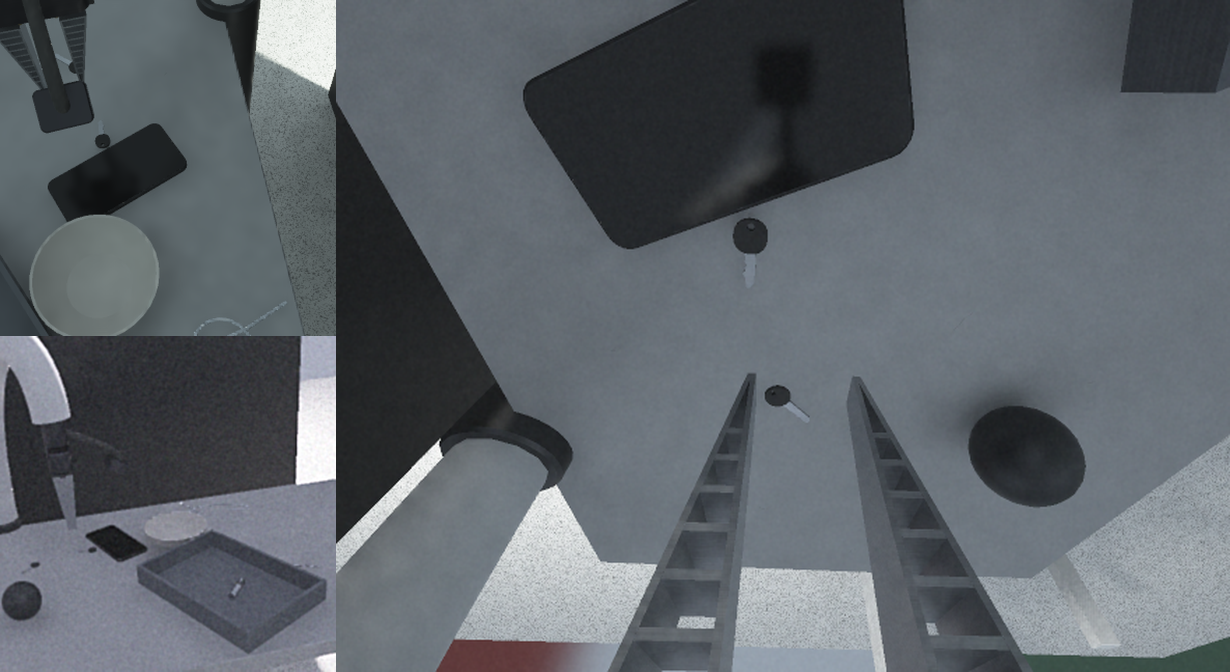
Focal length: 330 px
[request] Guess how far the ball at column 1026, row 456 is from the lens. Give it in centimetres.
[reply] 20.9 centimetres.
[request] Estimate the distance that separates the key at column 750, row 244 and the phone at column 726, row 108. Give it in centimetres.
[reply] 6.0 centimetres.
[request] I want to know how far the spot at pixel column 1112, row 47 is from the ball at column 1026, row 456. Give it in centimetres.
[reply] 20.6 centimetres.
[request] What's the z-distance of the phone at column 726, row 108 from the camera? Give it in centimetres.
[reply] 13.9 centimetres.
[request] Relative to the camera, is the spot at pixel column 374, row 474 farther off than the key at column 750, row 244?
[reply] Yes.
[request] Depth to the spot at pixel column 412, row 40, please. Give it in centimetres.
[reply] 13.2 centimetres.
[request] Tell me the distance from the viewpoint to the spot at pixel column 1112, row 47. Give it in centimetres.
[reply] 13.3 centimetres.
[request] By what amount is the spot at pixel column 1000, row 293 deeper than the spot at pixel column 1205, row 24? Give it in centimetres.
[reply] 9.1 centimetres.
